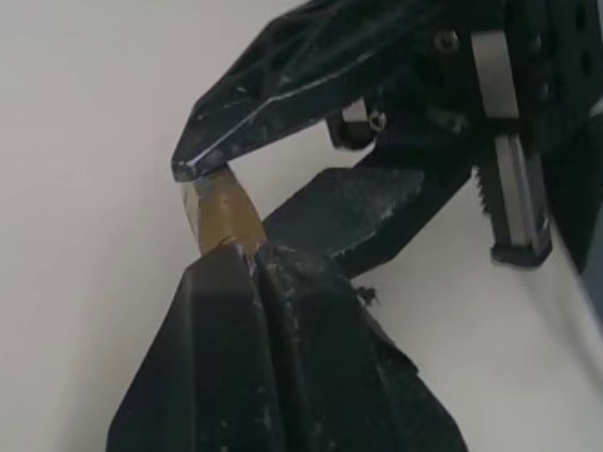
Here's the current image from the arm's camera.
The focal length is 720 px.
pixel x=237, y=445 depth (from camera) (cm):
6
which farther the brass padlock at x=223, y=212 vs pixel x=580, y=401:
pixel x=580, y=401
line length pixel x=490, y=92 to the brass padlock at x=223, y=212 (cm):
7
